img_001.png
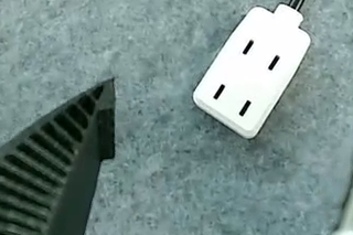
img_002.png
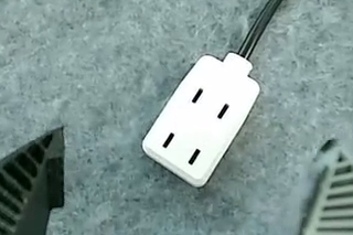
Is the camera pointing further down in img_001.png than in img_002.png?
yes
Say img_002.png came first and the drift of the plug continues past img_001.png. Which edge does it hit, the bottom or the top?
the top
